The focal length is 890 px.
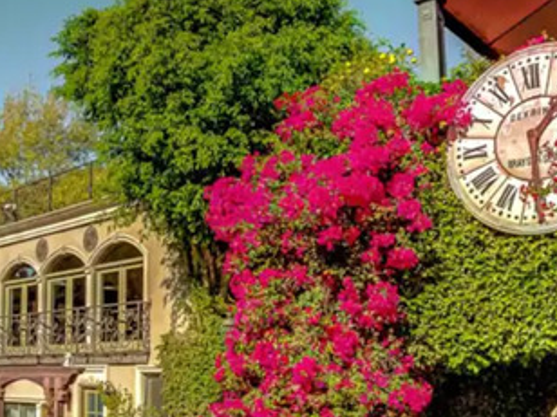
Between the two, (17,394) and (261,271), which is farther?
(17,394)

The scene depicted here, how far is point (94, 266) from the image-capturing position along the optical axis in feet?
65.6

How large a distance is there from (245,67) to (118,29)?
9.47 feet

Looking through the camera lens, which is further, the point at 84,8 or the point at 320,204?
the point at 84,8

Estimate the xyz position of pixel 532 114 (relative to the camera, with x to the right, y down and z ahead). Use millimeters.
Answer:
(2182, -802, 7985)

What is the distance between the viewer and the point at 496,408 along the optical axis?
12.2 meters

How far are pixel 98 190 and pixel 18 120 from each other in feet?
59.4

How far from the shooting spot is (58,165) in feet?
116

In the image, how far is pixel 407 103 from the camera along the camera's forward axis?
348 inches

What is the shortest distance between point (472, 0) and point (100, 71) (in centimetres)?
789

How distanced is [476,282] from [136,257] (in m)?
12.4

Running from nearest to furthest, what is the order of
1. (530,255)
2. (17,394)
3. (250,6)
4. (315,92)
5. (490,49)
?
(530,255), (315,92), (490,49), (250,6), (17,394)

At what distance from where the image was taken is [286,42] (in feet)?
49.9

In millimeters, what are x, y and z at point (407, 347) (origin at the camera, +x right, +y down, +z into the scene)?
(1210, 1318, 8453)

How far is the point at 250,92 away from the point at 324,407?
25.9 feet

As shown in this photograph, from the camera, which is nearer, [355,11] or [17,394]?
[355,11]

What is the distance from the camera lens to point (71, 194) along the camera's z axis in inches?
1200

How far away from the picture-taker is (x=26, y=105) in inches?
1417

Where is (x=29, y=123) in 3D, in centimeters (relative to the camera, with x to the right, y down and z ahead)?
(-1012, -346, 3574)

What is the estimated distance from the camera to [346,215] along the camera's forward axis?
8353mm

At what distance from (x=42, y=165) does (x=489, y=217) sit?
97.1 feet

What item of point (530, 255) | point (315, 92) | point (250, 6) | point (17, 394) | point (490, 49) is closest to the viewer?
point (530, 255)

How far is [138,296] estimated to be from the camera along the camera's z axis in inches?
768
